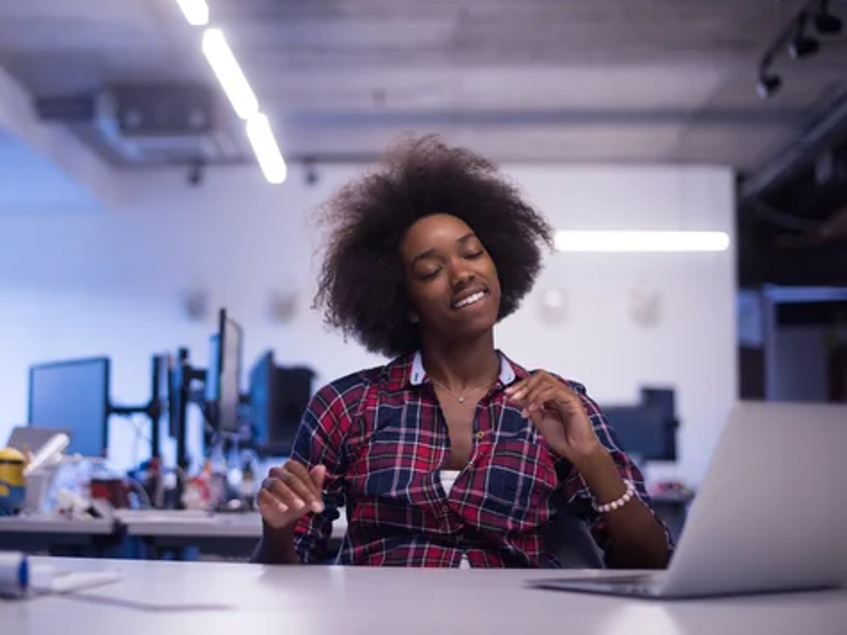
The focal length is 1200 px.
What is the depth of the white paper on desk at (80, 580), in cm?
135.3
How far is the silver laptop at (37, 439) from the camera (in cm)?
418.8
